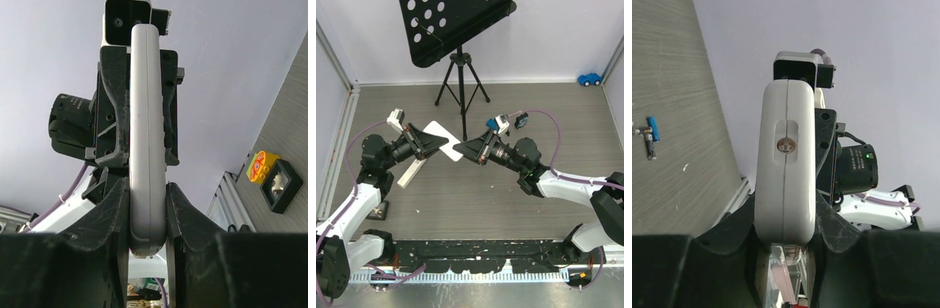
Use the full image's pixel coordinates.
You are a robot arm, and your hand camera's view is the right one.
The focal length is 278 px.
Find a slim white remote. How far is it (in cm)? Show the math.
Position in the image: (784, 172)
Edges: (783, 243), (790, 79)
Apparent size = √((790 - 783)² + (243 - 79)²) = 164 px
True size ≈ 5.5 cm
Distance = focal length · true size / apparent size = 278 · 5.5 / 164 = 9.3 cm
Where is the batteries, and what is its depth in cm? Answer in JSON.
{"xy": [652, 128], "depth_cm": 46.6}
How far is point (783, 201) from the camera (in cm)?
8.3
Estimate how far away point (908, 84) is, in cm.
78.1
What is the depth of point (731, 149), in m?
0.832
